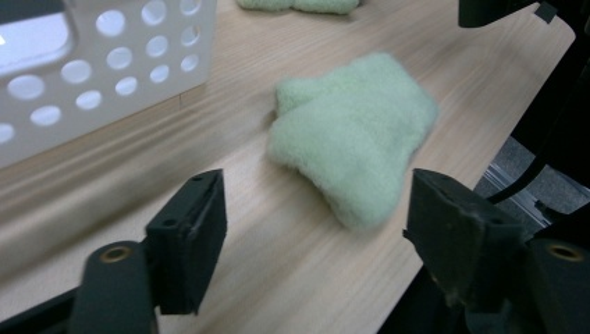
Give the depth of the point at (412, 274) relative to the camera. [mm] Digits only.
144
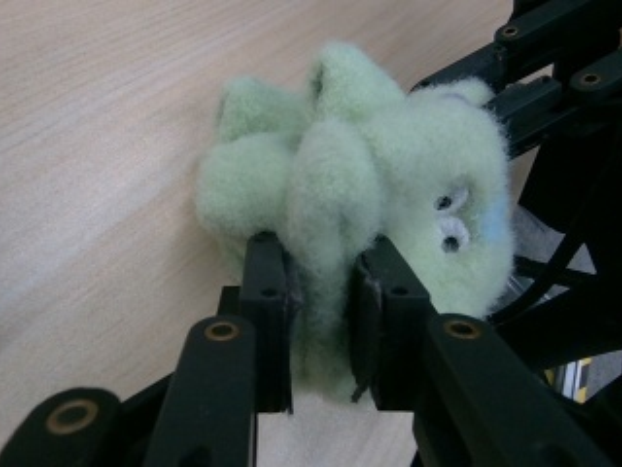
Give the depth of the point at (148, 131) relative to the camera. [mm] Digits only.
124
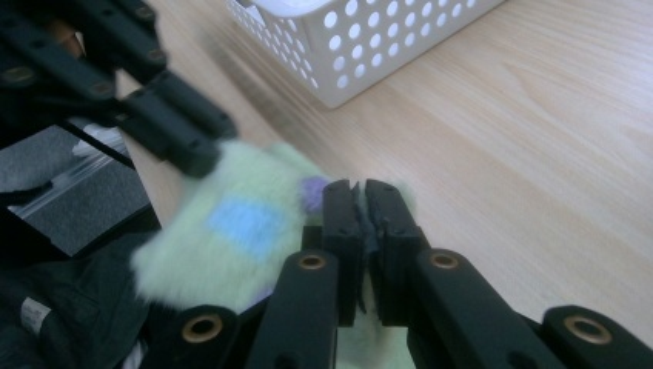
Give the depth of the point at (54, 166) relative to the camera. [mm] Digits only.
1252
